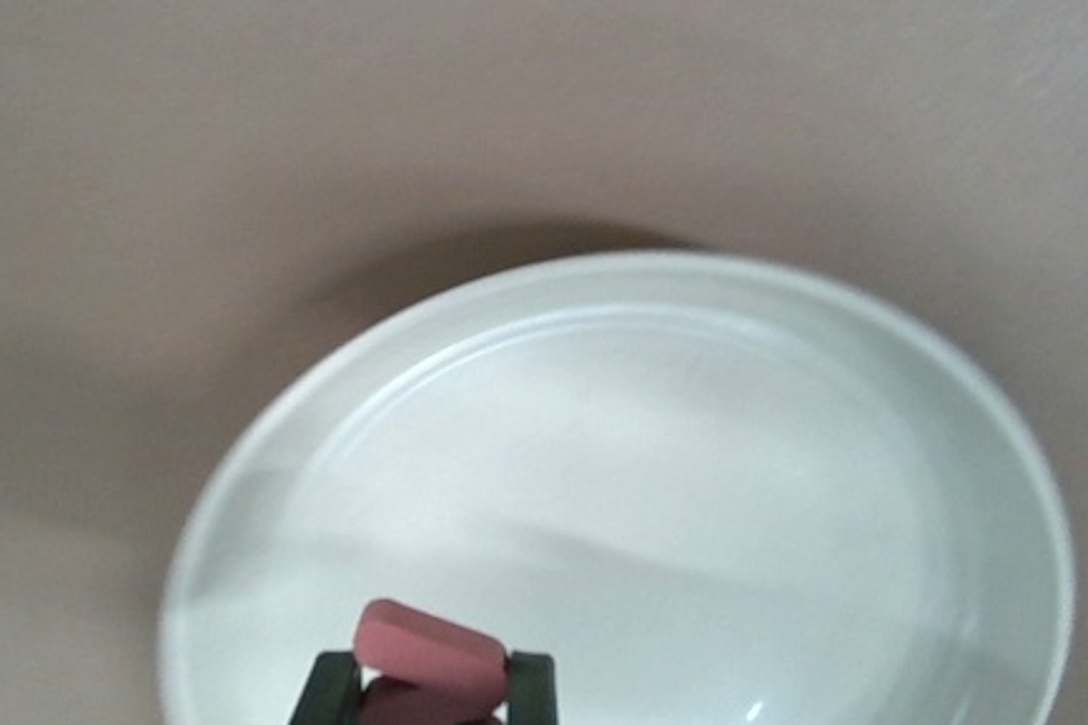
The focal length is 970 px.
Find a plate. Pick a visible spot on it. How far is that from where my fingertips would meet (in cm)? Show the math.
Where the fingertips would meet: pixel (438, 713), depth: about 16.4 cm
Plate: pixel (723, 482), depth: about 21.9 cm
Forward = object depth - fingertip depth = 21.9 - 16.4 = 5.5 cm
Right of the fingertips: about 6.1 cm
Down from the fingertips: about -3.2 cm
Straight-line distance = sqrt(forward^2 + right^2 + down^2) = sqrt(5.5^2 + 6.1^2 + (-3.2)^2) = 8.8 cm
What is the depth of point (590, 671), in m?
0.24
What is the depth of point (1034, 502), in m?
0.20
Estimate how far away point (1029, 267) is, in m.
0.21
